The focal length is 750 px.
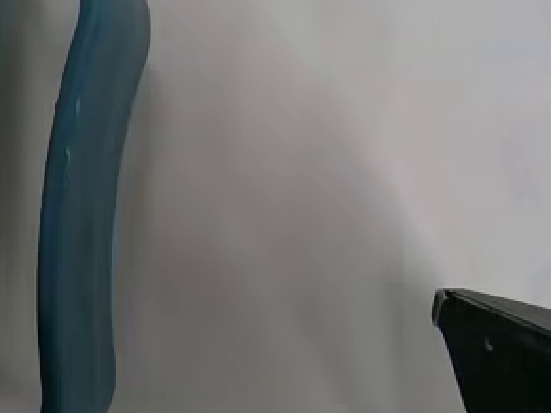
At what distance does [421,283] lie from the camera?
14.1cm

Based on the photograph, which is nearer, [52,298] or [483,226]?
[52,298]

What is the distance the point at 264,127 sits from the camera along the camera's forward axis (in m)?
0.143

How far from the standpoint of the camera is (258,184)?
0.143 m

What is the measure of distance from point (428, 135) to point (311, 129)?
0.021 metres

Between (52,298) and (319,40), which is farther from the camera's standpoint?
(319,40)

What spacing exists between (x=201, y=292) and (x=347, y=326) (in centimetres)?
2.8

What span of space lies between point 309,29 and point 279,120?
0.017m

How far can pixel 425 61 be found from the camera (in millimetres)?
142

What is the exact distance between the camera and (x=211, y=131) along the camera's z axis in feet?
0.471

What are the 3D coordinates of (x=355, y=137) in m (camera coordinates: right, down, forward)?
(0.014, -0.012, 0.142)

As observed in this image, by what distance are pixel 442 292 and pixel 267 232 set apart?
0.041 metres

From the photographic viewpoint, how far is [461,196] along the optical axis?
5.56 inches

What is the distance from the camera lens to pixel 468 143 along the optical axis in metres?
0.141

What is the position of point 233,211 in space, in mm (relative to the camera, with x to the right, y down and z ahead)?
(-8, 1, 143)

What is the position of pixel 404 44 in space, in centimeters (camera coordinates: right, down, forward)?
(2.3, -2.9, 14.3)

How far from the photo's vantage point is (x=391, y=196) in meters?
0.142

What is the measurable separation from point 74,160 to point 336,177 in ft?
0.196

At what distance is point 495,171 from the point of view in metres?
0.141

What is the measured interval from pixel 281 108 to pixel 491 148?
0.038 metres
